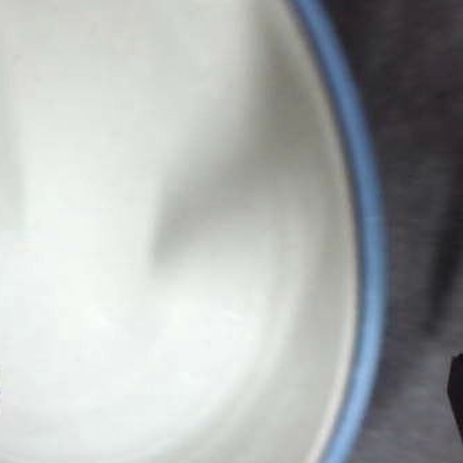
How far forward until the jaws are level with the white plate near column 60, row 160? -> 0.058 meters ahead.
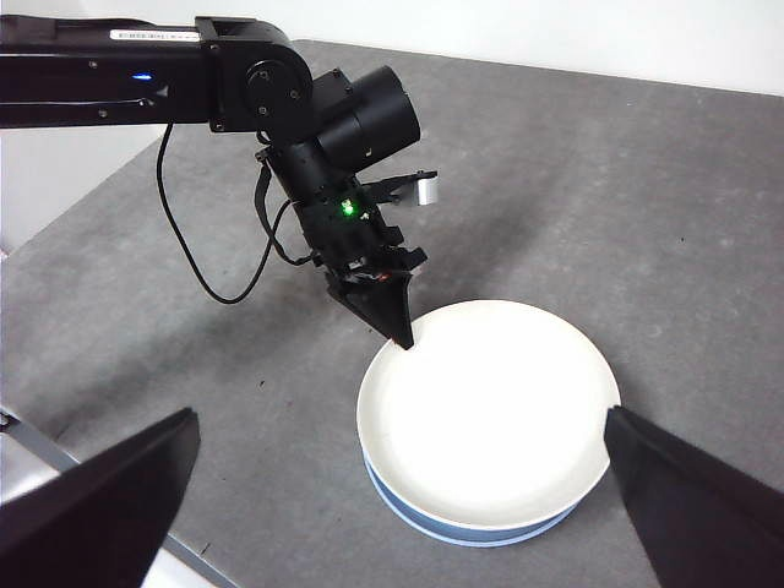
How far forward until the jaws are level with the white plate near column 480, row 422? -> 0.278 meters ahead.
